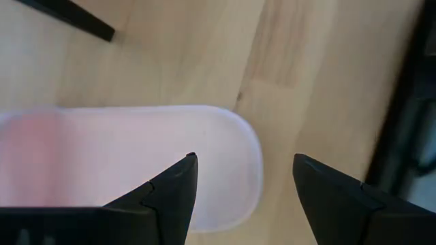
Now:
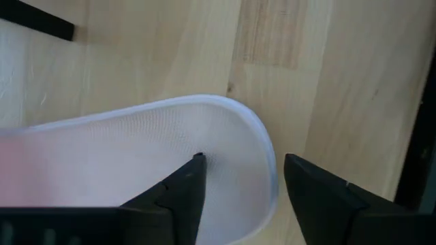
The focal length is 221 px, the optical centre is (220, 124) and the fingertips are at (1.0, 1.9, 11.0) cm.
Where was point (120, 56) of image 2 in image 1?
[149, 60]
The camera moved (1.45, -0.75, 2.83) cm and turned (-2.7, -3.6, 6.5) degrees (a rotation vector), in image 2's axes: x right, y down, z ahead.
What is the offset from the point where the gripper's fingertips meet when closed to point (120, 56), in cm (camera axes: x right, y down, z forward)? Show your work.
Match in image 1: (149, 60)
Lens distortion: small
Without the rotation = (149, 60) rotated by (2.7, 3.6, -6.5) degrees = (156, 58)
Shift in x = 156 - 120 = 36 px
Pixels from centre = 156 - 220 = -64 px
Depth = (focal length × move right - pixels from centre × move ahead) / shift = (221 × 1.45 - (-64) × 2.83) / 36 = (320.45 - (-181.12)) / 36 = 501.57 / 36 = 13.9 cm
Right of the camera = (x - centre x) × depth / focal length = (120 - 220) × 13.9 / 221 = -6.3 cm
Down from the camera = (y - centre y) × depth / focal length = (56 - 124) × 13.9 / 221 = -4.3 cm
From the fingertips = (right, down, depth) - fingertips = (-6.3, -4.3, 13.9) - (1.0, 1.9, 11.0) = (-7.3, -6.2, 2.9) cm
Between the fingers? no
